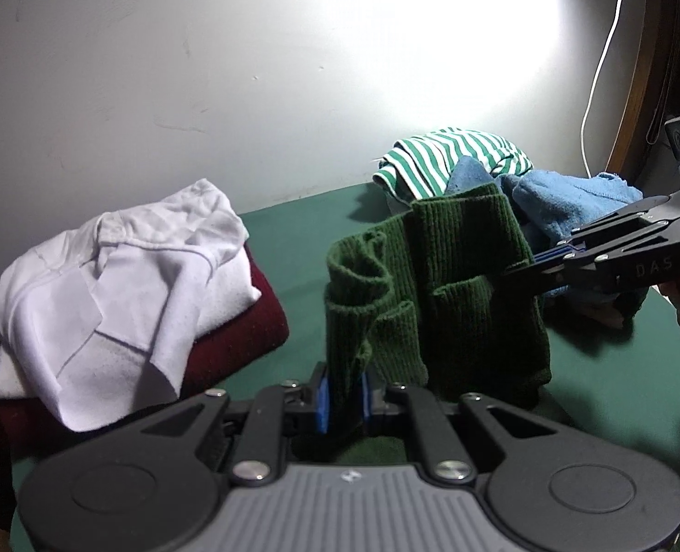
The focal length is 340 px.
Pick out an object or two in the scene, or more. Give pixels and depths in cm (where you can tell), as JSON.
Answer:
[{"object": "green table", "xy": [306, 238], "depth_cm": 40.1}, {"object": "white cable", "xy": [594, 82]}, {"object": "white garment", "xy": [127, 275], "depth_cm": 23.0}]

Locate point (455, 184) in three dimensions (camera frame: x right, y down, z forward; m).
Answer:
(0.128, -0.104, 0.363)

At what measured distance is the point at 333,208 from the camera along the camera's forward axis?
45.7cm

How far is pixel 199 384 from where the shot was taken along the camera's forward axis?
9.08 inches

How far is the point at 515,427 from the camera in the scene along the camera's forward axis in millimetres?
75

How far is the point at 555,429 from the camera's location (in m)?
0.066

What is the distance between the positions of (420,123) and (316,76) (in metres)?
0.201

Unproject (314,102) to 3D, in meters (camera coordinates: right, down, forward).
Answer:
(-0.035, -0.225, 0.405)

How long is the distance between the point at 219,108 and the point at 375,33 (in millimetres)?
229

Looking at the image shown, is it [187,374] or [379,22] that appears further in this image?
[379,22]

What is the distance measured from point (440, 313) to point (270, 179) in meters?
0.330

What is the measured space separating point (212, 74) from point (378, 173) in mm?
230

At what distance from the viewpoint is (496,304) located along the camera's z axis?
0.189 metres

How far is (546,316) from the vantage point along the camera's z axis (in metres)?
0.310

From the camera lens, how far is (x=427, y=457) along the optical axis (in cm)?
6.2

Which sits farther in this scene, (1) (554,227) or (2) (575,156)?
(2) (575,156)

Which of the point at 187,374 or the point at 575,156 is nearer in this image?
the point at 187,374

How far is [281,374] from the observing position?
0.261 metres
